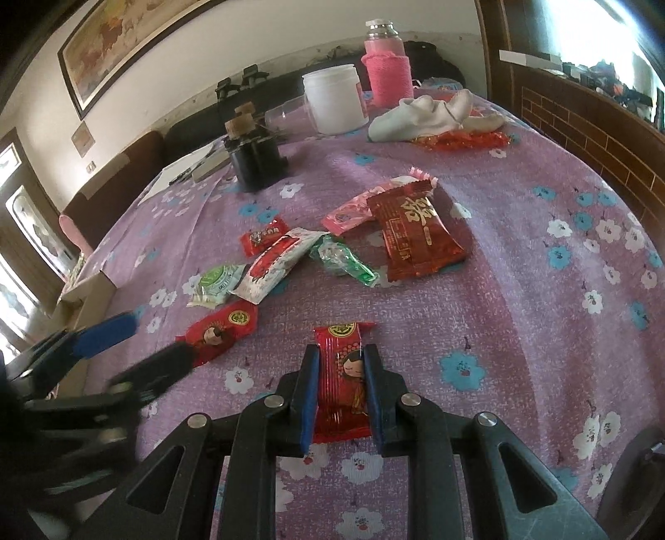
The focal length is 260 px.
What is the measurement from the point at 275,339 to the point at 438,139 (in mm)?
239

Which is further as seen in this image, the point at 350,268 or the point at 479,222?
the point at 479,222

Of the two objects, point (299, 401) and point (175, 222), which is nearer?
point (299, 401)

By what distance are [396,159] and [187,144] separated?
1595 millimetres

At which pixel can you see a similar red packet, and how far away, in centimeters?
[342, 374], 10.7 centimeters

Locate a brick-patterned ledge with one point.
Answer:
[581,136]

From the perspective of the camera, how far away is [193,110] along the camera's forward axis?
1226 mm

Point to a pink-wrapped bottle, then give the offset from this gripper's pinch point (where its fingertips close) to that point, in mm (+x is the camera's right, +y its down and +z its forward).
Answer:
[388, 75], offset (82, -391, 188)

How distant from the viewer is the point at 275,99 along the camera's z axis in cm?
108.9

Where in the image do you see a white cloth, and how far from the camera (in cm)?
(432, 112), 21.7 cm

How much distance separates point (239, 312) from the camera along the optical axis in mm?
153

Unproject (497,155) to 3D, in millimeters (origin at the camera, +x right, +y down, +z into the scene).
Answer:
(167, -137, 207)

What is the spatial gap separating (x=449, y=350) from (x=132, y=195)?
1752 mm

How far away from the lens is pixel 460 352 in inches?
4.58

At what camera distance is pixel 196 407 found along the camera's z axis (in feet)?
0.426

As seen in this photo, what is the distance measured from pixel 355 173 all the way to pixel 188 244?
0.634 ft

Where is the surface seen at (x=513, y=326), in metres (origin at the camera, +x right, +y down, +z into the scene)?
(0.094, 0.022, 0.114)

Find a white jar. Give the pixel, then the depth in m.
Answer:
(335, 99), 0.292 m

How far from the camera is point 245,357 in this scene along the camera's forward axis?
0.145 m

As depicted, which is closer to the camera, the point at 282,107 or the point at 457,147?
the point at 457,147

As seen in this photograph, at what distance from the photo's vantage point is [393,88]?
1.106ft

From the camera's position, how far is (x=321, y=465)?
3.89 inches
